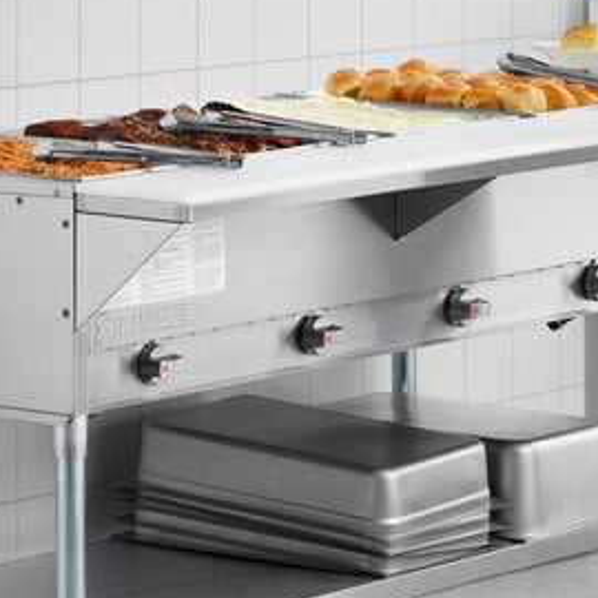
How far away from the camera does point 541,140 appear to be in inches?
256

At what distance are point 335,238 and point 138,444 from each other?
947 mm

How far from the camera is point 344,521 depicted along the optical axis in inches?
261

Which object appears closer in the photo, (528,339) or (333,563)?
(333,563)

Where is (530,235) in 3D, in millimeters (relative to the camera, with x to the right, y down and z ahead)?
(365, -99, 6803)

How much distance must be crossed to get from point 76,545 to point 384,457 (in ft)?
3.10

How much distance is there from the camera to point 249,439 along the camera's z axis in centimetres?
684

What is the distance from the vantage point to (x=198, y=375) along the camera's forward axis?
6116mm

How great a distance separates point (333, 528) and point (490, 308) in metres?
0.42

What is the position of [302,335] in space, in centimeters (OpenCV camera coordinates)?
(0, 5, 632)

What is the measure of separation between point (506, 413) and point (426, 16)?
846 mm

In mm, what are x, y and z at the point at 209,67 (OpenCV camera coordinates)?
(-152, -391, 7298)

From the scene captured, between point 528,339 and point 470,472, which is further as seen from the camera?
point 528,339

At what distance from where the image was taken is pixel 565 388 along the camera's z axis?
27.9 feet

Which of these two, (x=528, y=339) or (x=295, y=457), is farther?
(x=528, y=339)

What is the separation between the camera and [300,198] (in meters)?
5.95

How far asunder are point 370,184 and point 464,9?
1968mm

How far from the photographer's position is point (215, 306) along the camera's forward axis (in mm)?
6109

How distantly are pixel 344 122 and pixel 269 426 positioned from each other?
2.02ft

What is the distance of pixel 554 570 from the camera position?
8.07 m

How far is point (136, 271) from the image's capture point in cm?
576
